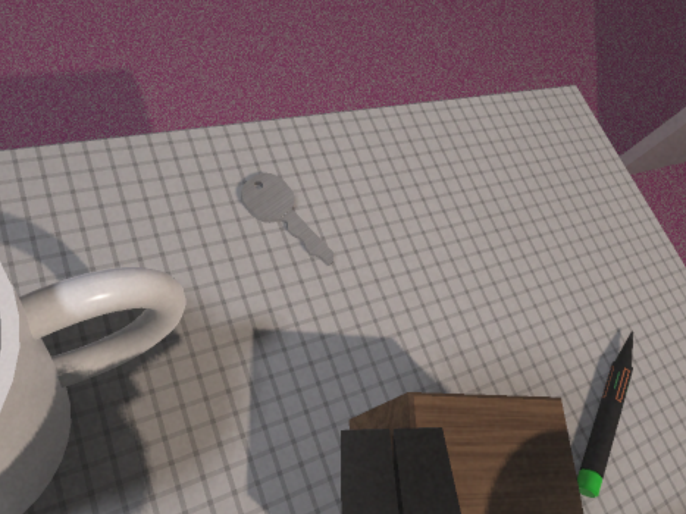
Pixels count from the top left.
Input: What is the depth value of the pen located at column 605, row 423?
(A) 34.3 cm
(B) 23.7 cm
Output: B
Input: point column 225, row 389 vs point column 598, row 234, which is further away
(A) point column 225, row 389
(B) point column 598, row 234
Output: B
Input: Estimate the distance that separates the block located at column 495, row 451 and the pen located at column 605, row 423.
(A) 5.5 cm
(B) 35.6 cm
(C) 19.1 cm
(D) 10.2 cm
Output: D
